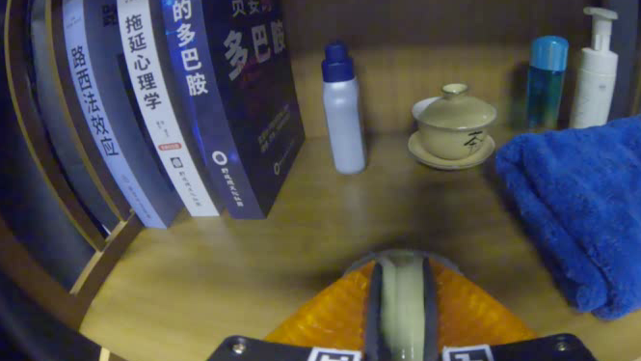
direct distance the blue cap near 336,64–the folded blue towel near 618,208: 259 millimeters
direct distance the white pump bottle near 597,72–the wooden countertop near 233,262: 410 millimeters
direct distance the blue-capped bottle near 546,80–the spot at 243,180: 305 millimeters
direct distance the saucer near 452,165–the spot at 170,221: 288 millimeters
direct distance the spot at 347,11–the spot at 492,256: 314 millimeters
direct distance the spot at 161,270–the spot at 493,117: 342 millimeters
